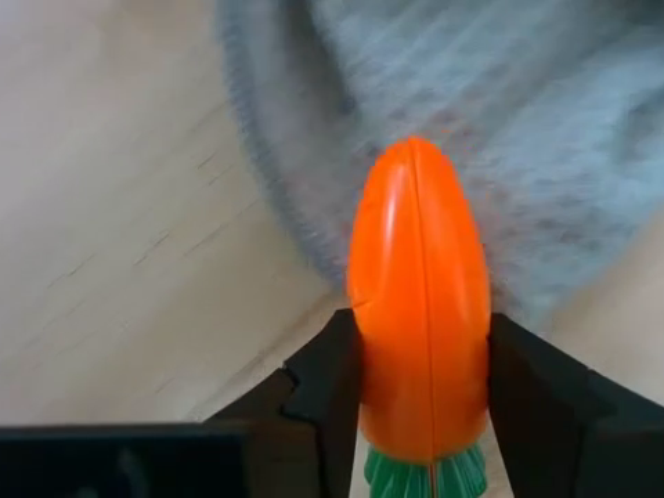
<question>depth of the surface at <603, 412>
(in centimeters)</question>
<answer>About 5.6 cm</answer>
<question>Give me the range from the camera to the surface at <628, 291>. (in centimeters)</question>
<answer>About 13.9 cm</answer>
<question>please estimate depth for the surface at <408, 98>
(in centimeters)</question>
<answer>About 10.7 cm</answer>
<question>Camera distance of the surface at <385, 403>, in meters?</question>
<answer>About 0.096 m</answer>
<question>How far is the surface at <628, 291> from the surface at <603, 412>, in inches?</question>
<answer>About 4.1 in</answer>
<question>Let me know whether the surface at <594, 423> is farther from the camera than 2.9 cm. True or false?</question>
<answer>True</answer>
